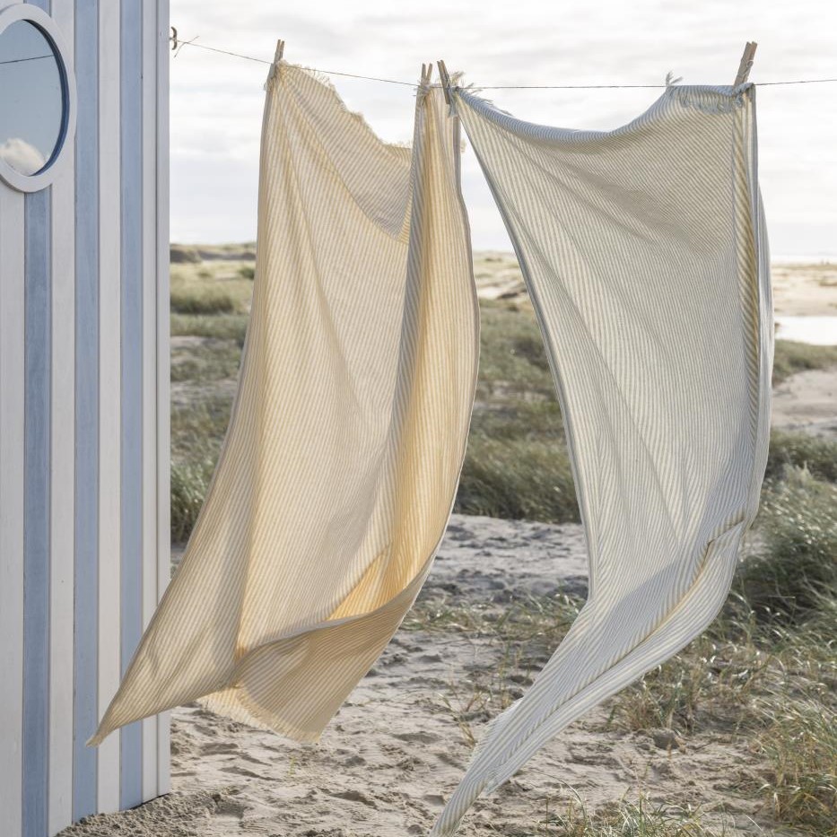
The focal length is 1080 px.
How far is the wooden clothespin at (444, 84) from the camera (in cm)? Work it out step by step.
Endpoints: (441, 60), (450, 103)
True size ≈ 10.6 cm
Size in pixels = sqrt((450 - 441)^2 + (103 - 60)^2) = 44 px
Distance = focal length * true size / size in pixels = 1080 * 10.6 / 44 = 260.2 cm
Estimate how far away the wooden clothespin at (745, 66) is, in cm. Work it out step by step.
Endpoints: (752, 41), (740, 85)
True size ≈ 9.2 cm
Size in pixels = sqrt((752 - 740)^2 + (85 - 41)^2) = 46 px
Distance = focal length * true size / size in pixels = 1080 * 9.2 / 46 = 216.0 cm
